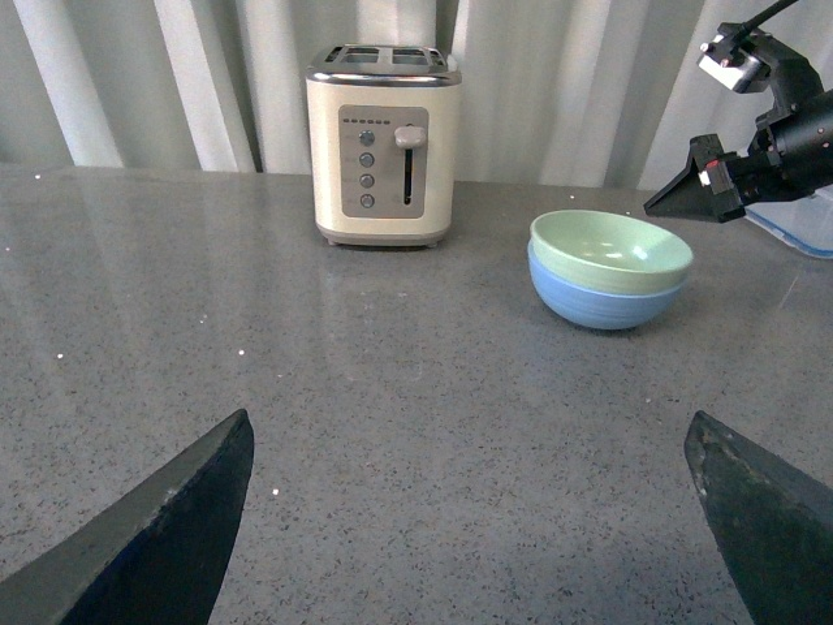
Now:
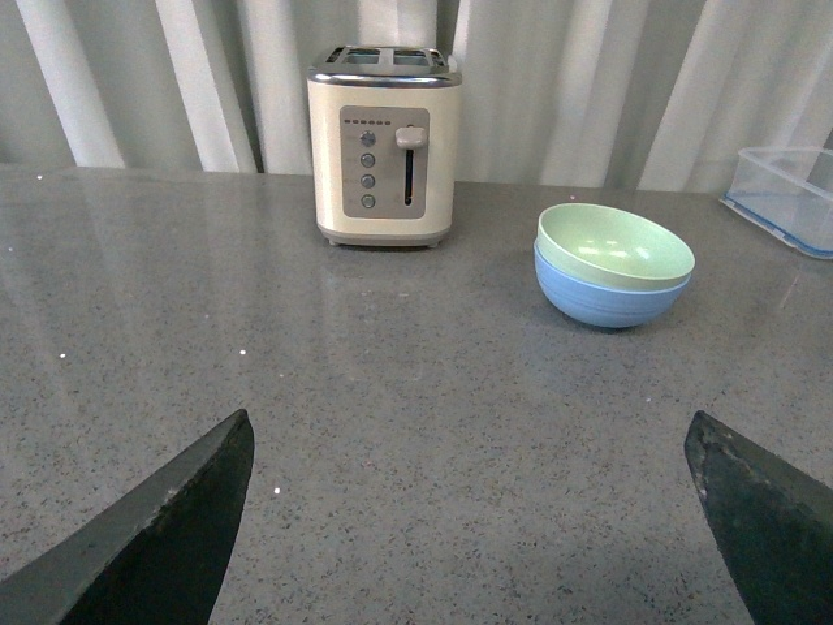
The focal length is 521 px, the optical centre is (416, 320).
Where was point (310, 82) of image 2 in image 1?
[309, 81]
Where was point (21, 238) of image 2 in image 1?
[19, 238]
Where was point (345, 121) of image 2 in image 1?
[344, 121]
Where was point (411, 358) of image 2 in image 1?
[411, 358]
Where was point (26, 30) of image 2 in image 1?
[24, 29]
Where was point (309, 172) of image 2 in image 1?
[307, 172]
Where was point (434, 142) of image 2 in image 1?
[433, 141]
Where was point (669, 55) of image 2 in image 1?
[669, 54]
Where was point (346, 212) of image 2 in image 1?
[345, 212]
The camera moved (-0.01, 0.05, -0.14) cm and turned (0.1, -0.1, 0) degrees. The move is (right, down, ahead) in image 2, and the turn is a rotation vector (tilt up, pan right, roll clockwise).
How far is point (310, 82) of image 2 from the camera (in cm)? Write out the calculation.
Same point in image 1: (309, 81)
Lens distortion: small
With the camera's turn undone = (309, 81) rotated by (-0.1, 0.1, 0) degrees = (310, 82)
Parallax in x = 310 - 310 = 0 px, too small to triangulate
Depth ~ 48.9 cm
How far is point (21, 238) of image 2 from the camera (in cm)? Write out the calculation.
Same point in image 1: (19, 238)
Lens distortion: small
With the camera's turn undone = (19, 238) rotated by (-0.1, 0.1, 0) degrees = (21, 239)
Parallax in y = 239 - 238 = 1 px, too small to triangulate
Depth ~ 57.5 cm
